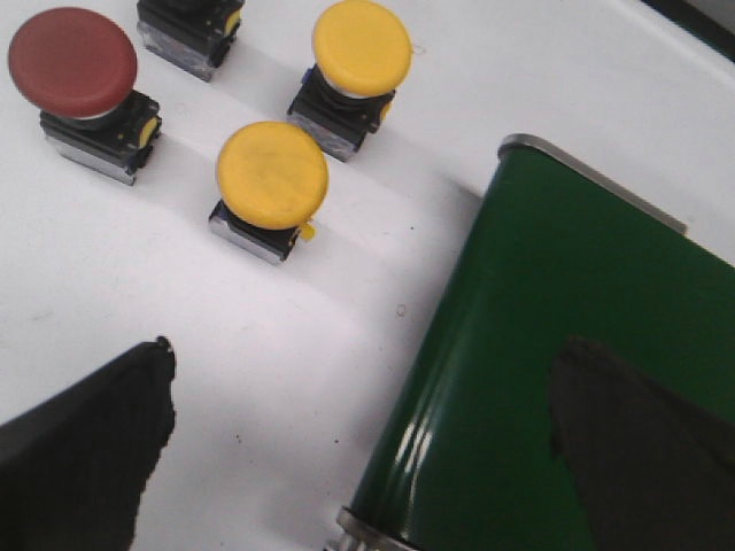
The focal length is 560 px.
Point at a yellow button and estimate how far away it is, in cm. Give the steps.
Position in the image: (271, 165)
Opposite edges: (217, 175), (327, 175)
Apparent size = 327 - 217 = 110 px
Actual size ≈ 3.7 cm
Distance from the camera = focal length * actual size / apparent size = 560 * 3.7 / 110 = 18.8 cm
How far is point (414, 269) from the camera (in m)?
0.28
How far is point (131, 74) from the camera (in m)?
0.19
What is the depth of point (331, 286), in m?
0.26
